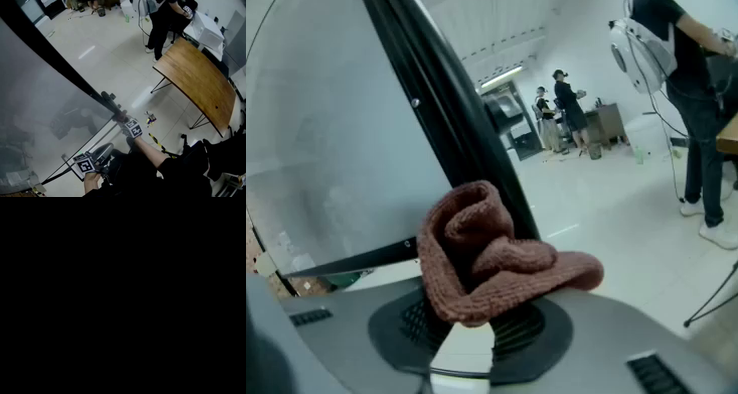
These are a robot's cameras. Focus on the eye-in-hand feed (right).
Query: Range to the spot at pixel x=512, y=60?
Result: 10.8 ft
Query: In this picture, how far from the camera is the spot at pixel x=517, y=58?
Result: 10.9 ft
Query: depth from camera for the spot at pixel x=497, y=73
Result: 12.5 ft
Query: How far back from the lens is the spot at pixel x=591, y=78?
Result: 6.9 ft
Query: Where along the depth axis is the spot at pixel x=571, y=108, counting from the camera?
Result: 7.8 ft
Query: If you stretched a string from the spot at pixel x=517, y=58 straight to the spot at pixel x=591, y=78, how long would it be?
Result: 7.6 ft
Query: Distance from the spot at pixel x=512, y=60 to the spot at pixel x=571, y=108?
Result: 8.1 ft
